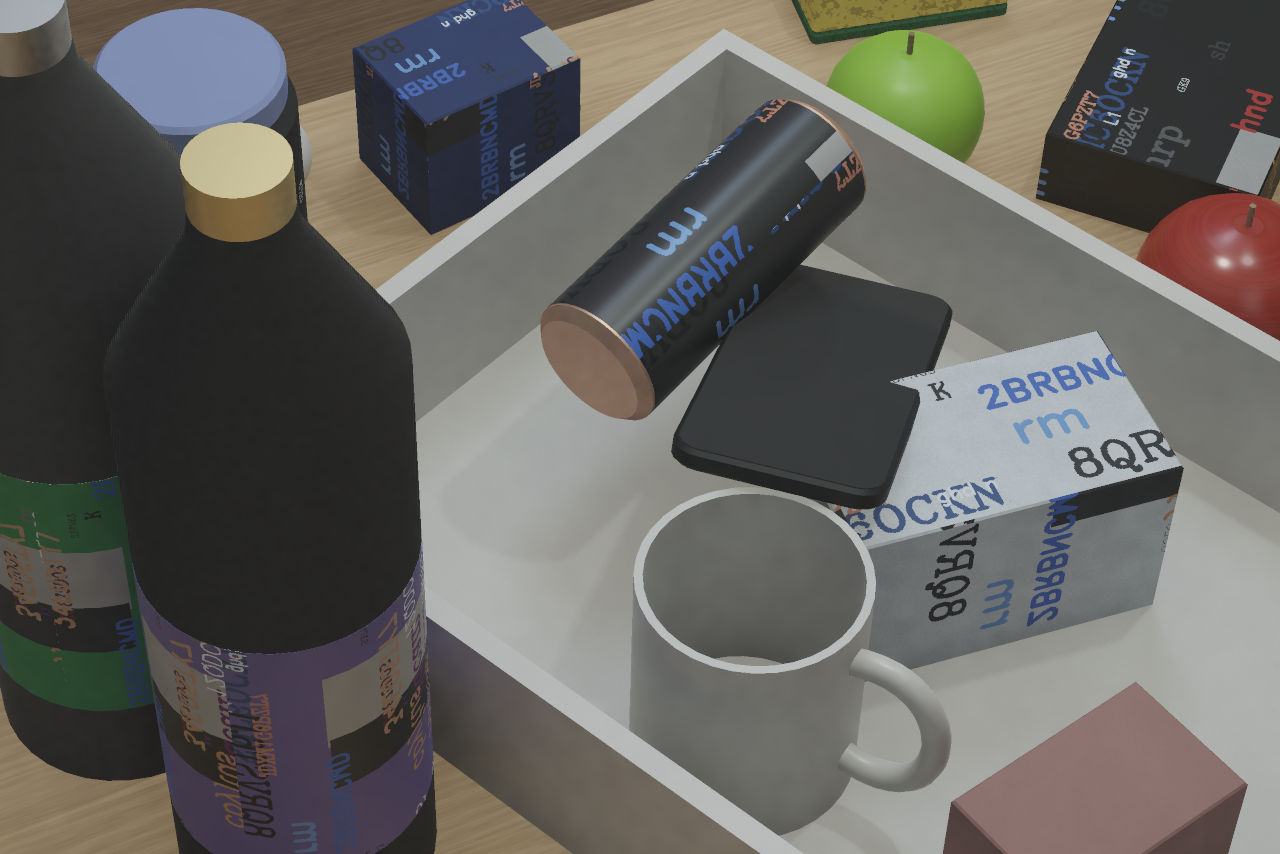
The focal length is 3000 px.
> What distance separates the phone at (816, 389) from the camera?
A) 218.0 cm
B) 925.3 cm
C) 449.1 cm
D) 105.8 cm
D) 105.8 cm
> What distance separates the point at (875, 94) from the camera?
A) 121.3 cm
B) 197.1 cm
A) 121.3 cm
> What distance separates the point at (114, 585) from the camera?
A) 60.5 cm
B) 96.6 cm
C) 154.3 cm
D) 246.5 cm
B) 96.6 cm
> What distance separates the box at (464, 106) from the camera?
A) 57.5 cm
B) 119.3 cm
B) 119.3 cm
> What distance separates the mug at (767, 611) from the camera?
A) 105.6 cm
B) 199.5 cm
A) 105.6 cm
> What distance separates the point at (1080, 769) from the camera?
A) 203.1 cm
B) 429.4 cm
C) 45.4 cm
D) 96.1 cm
D) 96.1 cm
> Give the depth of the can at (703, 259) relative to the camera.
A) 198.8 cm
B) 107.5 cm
B) 107.5 cm
